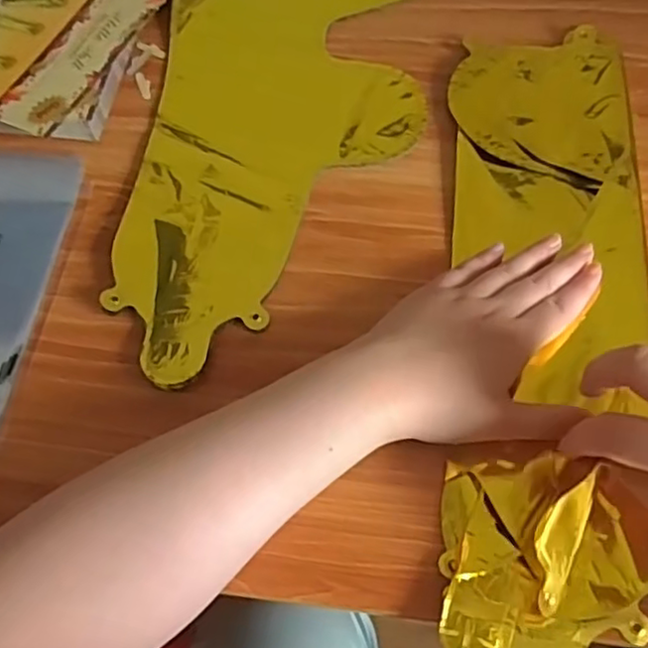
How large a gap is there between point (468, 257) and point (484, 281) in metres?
0.033

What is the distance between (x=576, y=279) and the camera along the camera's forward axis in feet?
1.287

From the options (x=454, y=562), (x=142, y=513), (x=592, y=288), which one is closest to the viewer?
(x=142, y=513)

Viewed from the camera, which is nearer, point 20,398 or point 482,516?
point 482,516

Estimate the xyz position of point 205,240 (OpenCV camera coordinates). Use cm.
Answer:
(-7.6, -5.4, 43.5)

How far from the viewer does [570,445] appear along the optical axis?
0.327 m

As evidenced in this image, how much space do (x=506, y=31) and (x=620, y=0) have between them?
3.68 inches

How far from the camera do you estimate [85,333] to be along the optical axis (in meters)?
0.416

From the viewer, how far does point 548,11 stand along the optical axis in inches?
20.08

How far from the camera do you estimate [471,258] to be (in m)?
0.411

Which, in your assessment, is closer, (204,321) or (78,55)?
(204,321)

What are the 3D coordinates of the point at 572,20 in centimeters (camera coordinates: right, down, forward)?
(18.8, -23.0, 50.4)

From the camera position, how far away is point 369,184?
0.452m

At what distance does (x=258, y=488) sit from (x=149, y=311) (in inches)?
5.94

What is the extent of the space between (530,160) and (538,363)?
0.480 feet

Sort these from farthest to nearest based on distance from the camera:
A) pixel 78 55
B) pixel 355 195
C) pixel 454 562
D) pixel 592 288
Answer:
pixel 78 55 > pixel 355 195 > pixel 592 288 > pixel 454 562

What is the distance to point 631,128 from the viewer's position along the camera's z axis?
0.448m

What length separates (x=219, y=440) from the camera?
12.80 inches

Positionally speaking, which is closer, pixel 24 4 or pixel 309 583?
pixel 309 583

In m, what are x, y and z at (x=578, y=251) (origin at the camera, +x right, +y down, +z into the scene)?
(0.157, -0.045, 0.405)

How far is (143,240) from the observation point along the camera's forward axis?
43.5 cm

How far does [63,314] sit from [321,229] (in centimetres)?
17.2

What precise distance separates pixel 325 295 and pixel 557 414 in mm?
160
